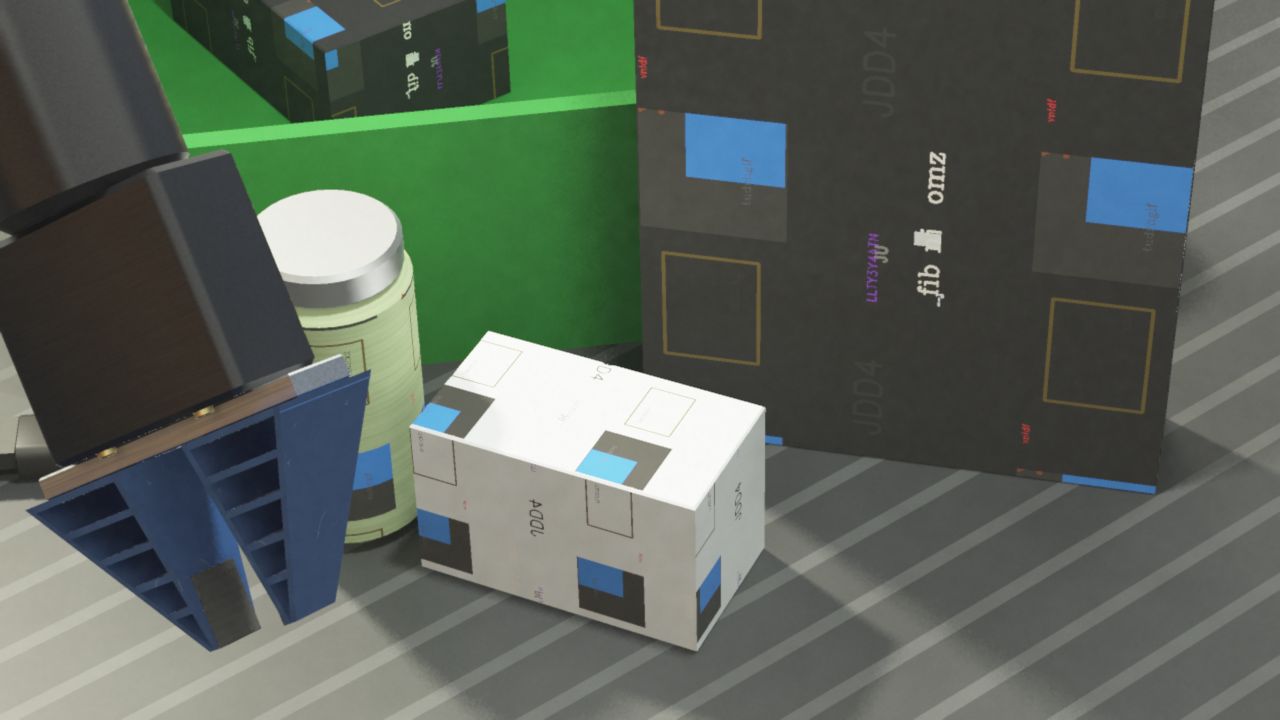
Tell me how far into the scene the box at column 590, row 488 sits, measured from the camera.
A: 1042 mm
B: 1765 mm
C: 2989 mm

A

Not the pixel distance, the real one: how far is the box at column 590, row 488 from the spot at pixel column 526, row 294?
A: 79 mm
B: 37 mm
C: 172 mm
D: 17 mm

C

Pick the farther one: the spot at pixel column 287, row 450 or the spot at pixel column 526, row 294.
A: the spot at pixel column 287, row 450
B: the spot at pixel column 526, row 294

B

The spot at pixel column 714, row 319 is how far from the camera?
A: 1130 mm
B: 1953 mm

A

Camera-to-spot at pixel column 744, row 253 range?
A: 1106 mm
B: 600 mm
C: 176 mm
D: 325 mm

A

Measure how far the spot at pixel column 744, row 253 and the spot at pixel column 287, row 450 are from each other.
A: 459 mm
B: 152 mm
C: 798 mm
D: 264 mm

A

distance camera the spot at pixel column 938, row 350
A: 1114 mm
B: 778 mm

A

